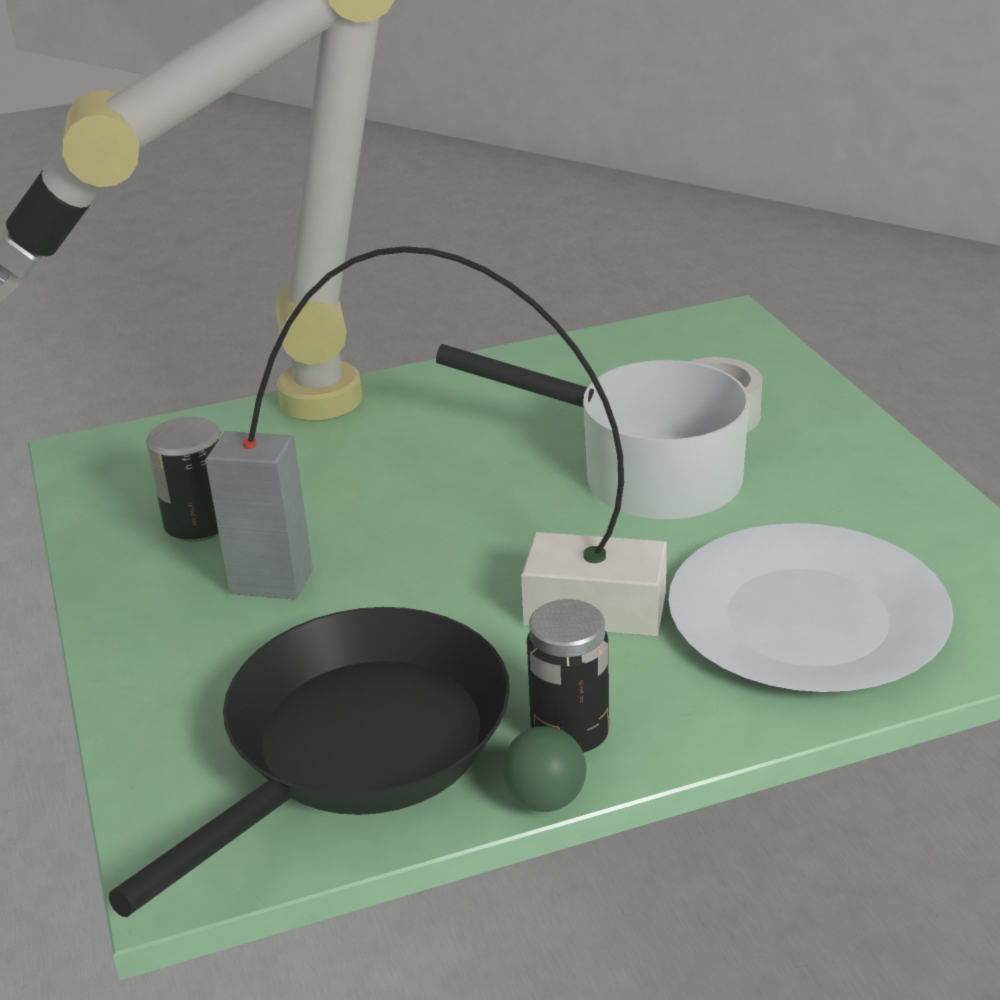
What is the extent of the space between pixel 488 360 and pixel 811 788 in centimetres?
110.6

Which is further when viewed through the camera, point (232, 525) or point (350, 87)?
point (350, 87)

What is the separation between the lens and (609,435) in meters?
1.51

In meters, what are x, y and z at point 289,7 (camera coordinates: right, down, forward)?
(-0.210, -0.490, 1.498)

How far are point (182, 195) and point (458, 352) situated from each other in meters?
3.29

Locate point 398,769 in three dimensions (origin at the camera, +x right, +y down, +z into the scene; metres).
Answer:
(-0.084, 0.222, 1.241)

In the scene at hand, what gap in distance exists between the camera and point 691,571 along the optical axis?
1429 millimetres

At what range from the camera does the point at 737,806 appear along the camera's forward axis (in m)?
2.35

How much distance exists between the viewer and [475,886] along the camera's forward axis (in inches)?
88.20

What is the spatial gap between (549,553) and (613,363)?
49.3 centimetres

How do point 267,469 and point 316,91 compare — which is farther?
point 316,91

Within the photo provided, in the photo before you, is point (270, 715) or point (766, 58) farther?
point (766, 58)

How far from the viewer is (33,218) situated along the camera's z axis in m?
1.54

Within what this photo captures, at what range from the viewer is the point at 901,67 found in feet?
13.08

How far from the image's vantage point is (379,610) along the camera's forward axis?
4.457 feet

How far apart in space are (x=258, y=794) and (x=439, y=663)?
0.788 ft

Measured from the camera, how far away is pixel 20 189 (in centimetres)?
477.3

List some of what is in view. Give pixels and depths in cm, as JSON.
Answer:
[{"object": "jar", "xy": [569, 670], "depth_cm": 119.5}, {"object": "can", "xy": [184, 476], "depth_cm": 149.8}]
